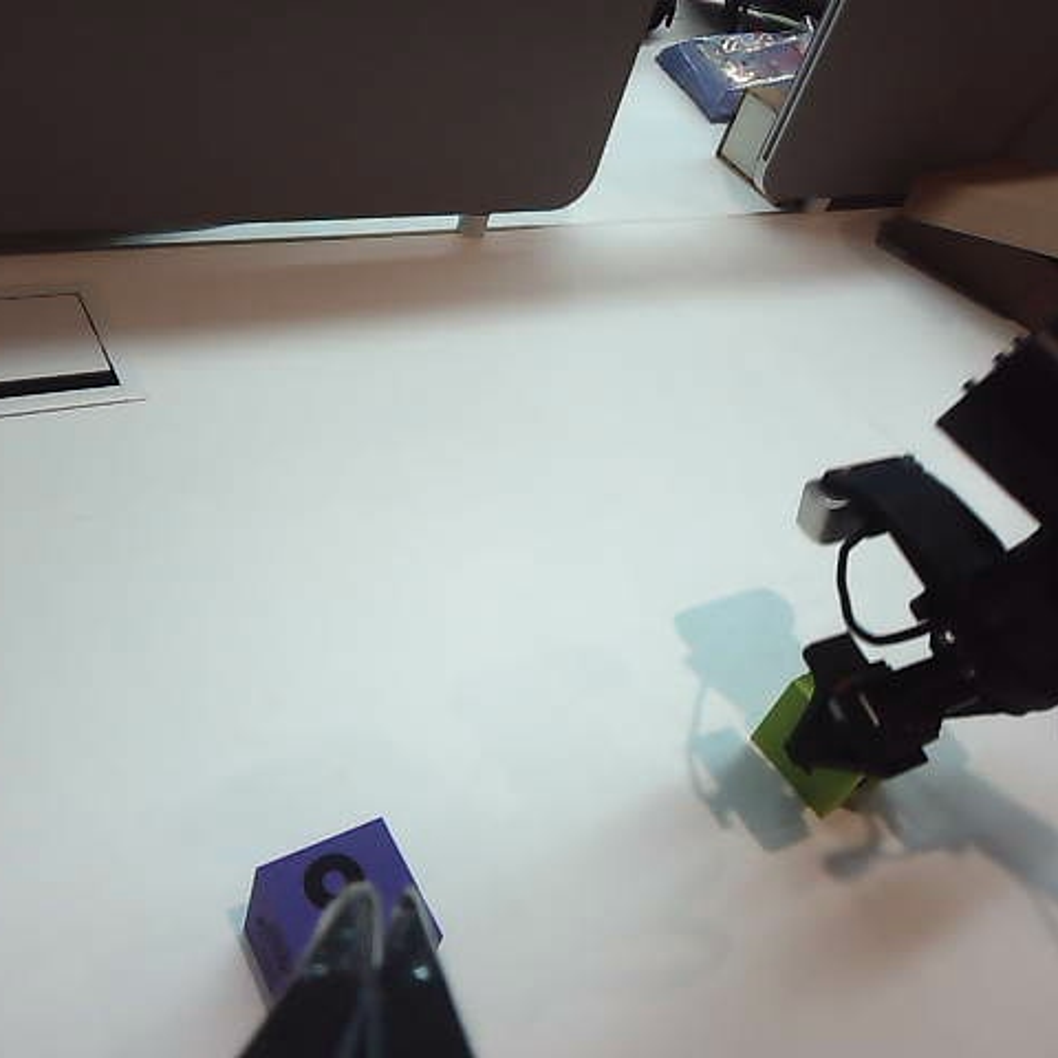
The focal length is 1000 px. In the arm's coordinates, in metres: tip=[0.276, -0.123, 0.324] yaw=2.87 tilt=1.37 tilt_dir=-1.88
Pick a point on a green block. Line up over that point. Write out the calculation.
Green block: pixel (823, 787)
Where the gripper would land: below the picture
Gap right in the picture ≈ 0.233 m
Gap up in the picture ≈ 0.243 m
Picture right, in the arm's axes = (cos(yaw), sin(yaw)) = (cos(2.87), sin(2.87)) = (-0.963, 0.268)
Picture up, in the arm's axes = (-sin(yaw), cos(yaw)) = (-0.268, -0.963)
Move = gap right × picture right + gap up × picture up = 0.233 × (-0.963, 0.268) + 0.243 × (-0.268, -0.963) = (-0.290, -0.172) m
Target = tip + move = (0.276, -0.123) + (-0.290, -0.172) = (-0.014, -0.295) m
Length of the move = √((-0.290)² + (-0.172)²) = 0.337 m
Lined up to begin with (within 0.02 m)? 0.337 ≥ 0.02, so no
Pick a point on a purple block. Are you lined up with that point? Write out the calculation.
Purple block: pixel (294, 887)
Where the gripper would land: below the picture
Gap right in the picture ≈ -0.011 m
Gap up in the picture ≈ 0.139 m
Picture right, in the arm's axes = (cos(yaw), sin(yaw)) = (cos(2.87), sin(2.87)) = (-0.963, 0.268)
Picture up, in the arm's axes = (-sin(yaw), cos(yaw)) = (-0.268, -0.963)
Move = gap right × picture right + gap up × picture up = -0.011 × (-0.963, 0.268) + 0.139 × (-0.268, -0.963) = (-0.027, -0.137) m
Target = tip + move = (0.276, -0.123) + (-0.027, -0.137) = (0.249, -0.260) m
Length of the move = √((-0.027)² + (-0.137)²) = 0.140 m
Lined up (within 0.02 m)? 0.140 ≥ 0.02, so no
